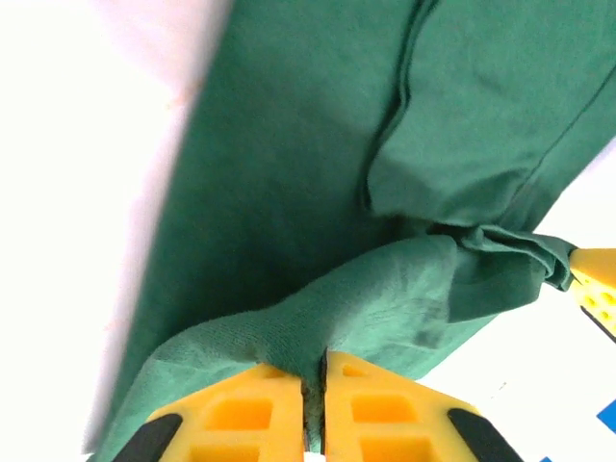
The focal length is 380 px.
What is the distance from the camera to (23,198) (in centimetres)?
10.2

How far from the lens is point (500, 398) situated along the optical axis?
2.514 feet

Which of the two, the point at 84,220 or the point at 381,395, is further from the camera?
the point at 84,220

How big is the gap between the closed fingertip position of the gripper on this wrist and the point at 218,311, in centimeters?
7.2

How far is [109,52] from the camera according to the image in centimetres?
9.2

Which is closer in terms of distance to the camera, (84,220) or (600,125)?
(84,220)

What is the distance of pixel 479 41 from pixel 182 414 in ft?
0.518

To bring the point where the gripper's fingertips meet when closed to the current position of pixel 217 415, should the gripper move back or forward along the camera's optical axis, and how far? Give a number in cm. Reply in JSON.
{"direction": "back", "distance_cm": 2.9}

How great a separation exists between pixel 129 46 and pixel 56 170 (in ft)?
0.128

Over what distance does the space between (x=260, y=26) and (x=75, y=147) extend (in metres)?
0.060

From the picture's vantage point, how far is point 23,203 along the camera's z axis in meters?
0.103

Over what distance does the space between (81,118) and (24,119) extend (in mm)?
12

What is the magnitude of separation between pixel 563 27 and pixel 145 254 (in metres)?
0.204

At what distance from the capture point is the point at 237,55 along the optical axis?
0.342 ft

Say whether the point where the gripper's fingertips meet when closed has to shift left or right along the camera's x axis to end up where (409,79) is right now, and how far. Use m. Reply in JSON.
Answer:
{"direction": "right", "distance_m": 0.035}

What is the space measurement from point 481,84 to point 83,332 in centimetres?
18.6

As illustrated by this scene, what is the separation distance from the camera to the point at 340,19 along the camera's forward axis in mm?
111

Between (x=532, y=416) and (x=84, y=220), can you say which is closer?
(x=84, y=220)

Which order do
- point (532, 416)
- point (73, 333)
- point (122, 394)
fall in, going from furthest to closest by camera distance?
point (532, 416) → point (122, 394) → point (73, 333)

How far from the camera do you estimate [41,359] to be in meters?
0.137

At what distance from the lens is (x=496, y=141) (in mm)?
185

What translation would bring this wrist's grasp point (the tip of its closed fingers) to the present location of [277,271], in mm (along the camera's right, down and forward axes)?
(-14, -18, 64)

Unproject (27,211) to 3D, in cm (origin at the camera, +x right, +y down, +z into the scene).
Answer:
(-7.8, -0.5, 10.5)

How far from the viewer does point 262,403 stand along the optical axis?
7.2 cm

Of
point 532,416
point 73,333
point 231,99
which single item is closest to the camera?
point 231,99

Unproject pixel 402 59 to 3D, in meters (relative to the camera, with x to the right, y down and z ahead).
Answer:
(0.033, -0.060, 0.131)

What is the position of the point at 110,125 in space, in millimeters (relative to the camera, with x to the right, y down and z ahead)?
(-54, -29, 102)
